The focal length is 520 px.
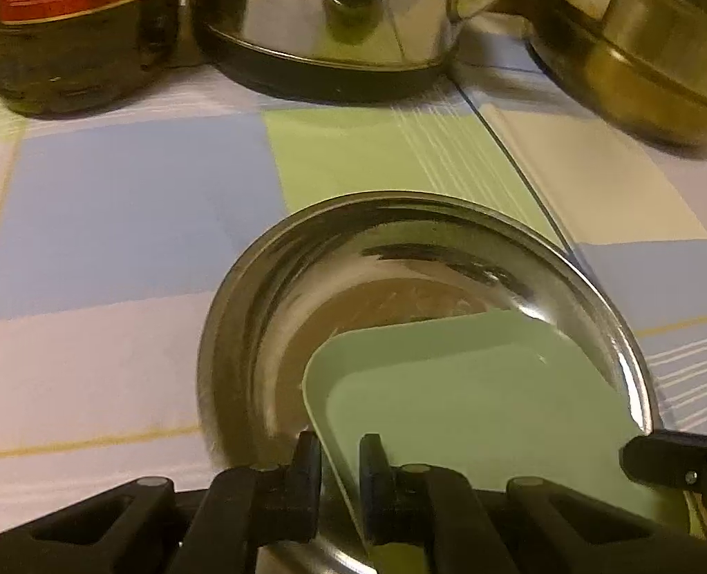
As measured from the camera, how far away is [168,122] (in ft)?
1.050

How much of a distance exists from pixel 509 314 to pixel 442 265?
63 millimetres

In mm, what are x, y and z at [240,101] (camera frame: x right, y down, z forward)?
(-80, -134, 347)

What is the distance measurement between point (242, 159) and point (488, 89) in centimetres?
23.5

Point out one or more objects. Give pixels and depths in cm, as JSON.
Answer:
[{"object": "stacked steel steamer pot", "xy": [689, 6], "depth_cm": 30.7}, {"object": "round steel plate", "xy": [288, 310], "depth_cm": 22.3}, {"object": "pale green square plate", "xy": [461, 407], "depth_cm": 18.8}]

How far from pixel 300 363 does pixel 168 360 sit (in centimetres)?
6.1

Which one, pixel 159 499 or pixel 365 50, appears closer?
pixel 159 499

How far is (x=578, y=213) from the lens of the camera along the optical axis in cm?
33.9

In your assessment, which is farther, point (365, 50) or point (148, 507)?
point (365, 50)

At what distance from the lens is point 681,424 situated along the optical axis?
0.250 m

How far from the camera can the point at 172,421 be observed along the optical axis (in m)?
0.205

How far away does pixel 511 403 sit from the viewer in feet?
0.631

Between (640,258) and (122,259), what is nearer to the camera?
(122,259)

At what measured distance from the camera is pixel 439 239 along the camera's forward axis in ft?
0.877

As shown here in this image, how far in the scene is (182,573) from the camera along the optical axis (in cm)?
6.1

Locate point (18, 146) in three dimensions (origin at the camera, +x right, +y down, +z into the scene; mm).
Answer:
(-226, -99, 286)

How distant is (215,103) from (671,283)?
0.348 meters

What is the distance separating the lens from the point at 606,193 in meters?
0.362
